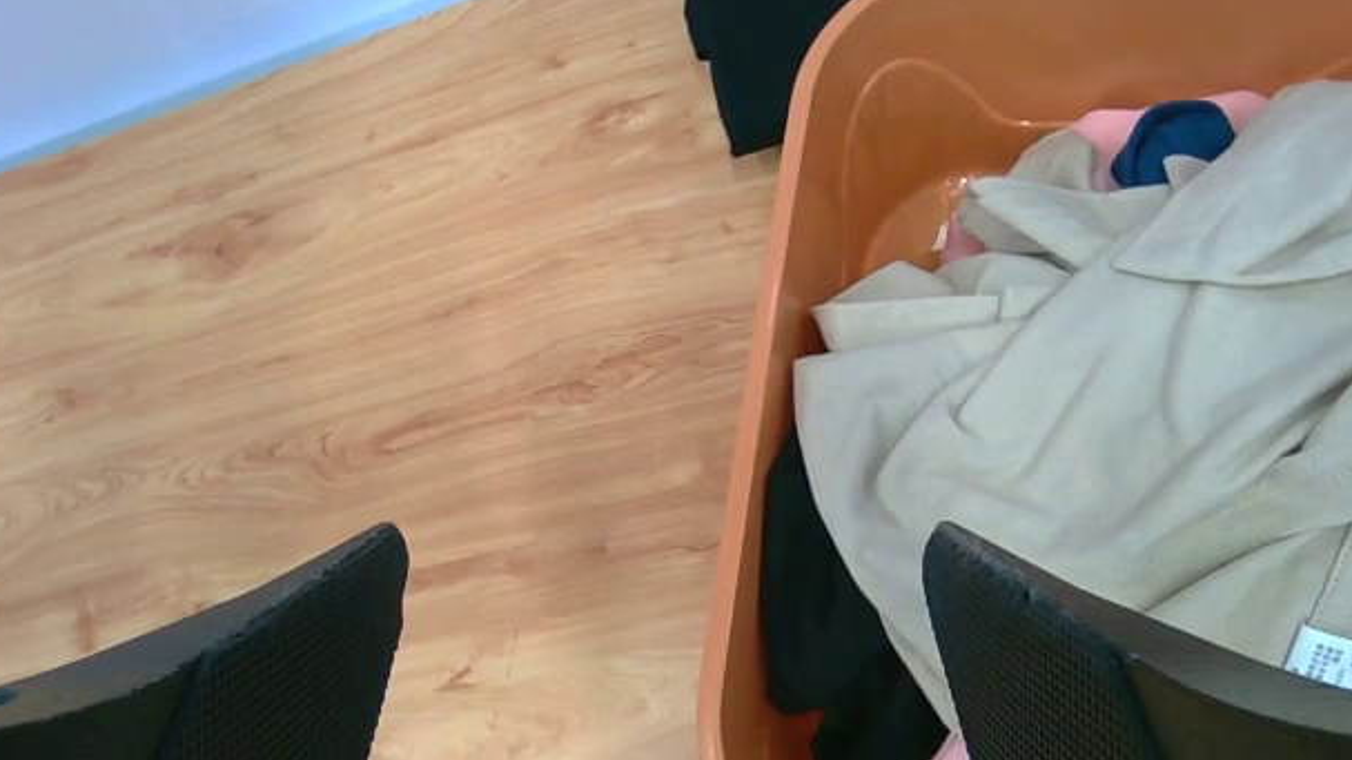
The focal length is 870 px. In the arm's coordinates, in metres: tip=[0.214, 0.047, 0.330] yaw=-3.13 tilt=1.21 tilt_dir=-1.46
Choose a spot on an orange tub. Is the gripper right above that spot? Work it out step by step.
Orange tub: at (749, 640)
Going straight down, the gripper lands at: (801, 647)
Gap right in the image ≈ -0.016 m
Gap up in the image ≈ 0.001 m
Image right, in the arm's axes = (cos(yaw), sin(yaw)) = (cos(-3.13), sin(-3.13)) = (-1.000, -0.012)
Image up, in the arm's axes = (-sin(yaw), cos(yaw)) = (0.012, -1.000)
Move = gap right · image right + gap up · image up = -0.016 · (-1.000, -0.012) + 0.001 · (0.012, -1.000) = (0.016, -0.001) m
New position = tip + move = (0.214, 0.047) + (0.016, -0.001) = (0.230, 0.046) m
Length of the move = √(0.016² + (-0.001)²) = 0.016 m
Lined up (within 0.02 m)? 0.016 < 0.02, so yes
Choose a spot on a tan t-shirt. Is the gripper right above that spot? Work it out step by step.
Tan t-shirt: at (1103, 417)
Going straight down, the gripper lands at: (801, 647)
Gap right in the image ≈ 0.109 m
Gap up in the image ≈ 0.070 m
Image right, in the arm's axes = (cos(yaw), sin(yaw)) = (cos(-3.13), sin(-3.13)) = (-1.000, -0.012)
Image up, in the arm's axes = (-sin(yaw), cos(yaw)) = (0.012, -1.000)
Move = gap right · image right + gap up · image up = 0.109 · (-1.000, -0.012) + 0.070 · (0.012, -1.000) = (-0.108, -0.071) m
New position = tip + move = (0.214, 0.047) + (-0.108, -0.071) = (0.106, -0.024) m
Length of the move = √((-0.108)² + (-0.071)²) = 0.129 m
Lined up (within 0.02 m)? 0.129 ≥ 0.02, so no
